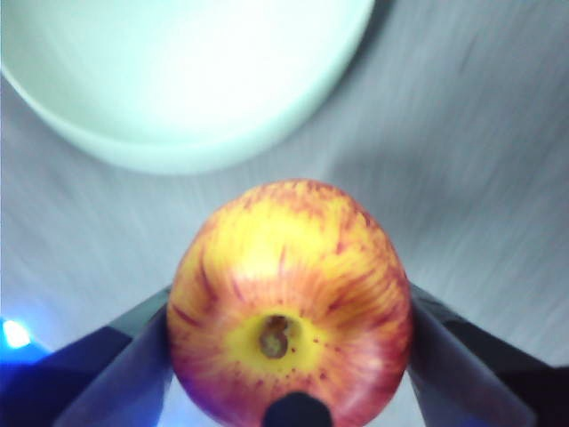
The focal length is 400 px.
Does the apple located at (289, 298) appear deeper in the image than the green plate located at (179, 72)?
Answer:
no
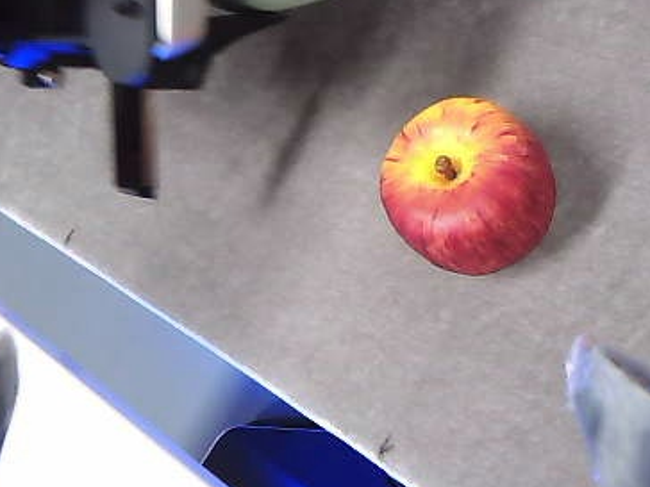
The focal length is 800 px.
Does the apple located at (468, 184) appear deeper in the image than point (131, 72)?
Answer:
yes
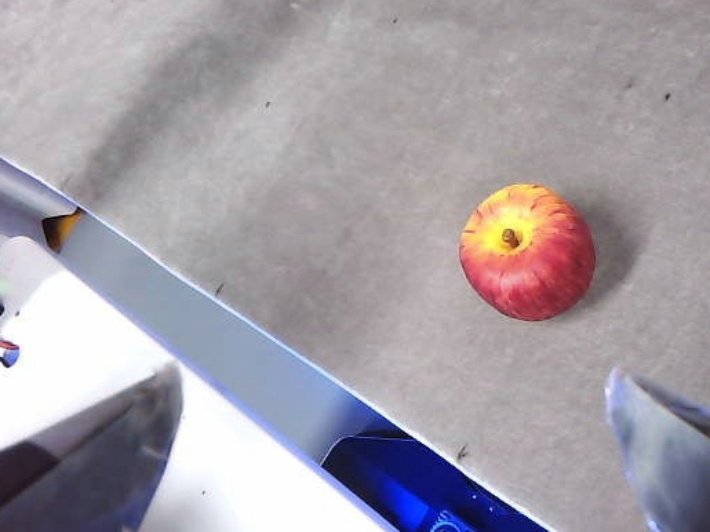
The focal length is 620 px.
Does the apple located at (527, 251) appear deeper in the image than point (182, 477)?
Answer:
no
